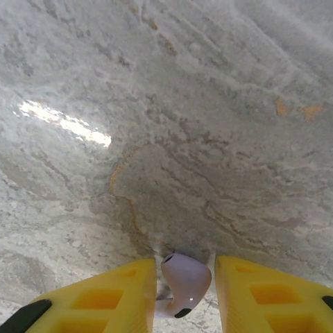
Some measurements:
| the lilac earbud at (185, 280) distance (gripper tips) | 0.8 cm |
